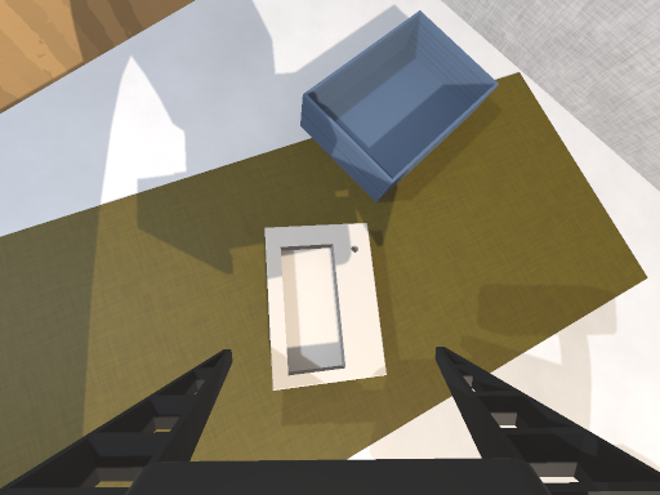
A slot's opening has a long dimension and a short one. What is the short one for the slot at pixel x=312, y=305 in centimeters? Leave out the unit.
3.2
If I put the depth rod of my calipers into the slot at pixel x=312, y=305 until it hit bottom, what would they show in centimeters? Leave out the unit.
1.1
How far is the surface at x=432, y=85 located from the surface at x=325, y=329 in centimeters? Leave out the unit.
21.1
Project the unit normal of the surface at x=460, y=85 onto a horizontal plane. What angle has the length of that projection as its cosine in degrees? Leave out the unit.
0
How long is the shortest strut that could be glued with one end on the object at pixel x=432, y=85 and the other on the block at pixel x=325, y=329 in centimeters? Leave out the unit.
2.6
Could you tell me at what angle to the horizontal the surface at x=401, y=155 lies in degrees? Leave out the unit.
0
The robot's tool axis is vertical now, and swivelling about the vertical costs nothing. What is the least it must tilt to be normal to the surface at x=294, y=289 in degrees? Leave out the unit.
0
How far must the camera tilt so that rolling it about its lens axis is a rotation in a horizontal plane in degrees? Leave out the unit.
16
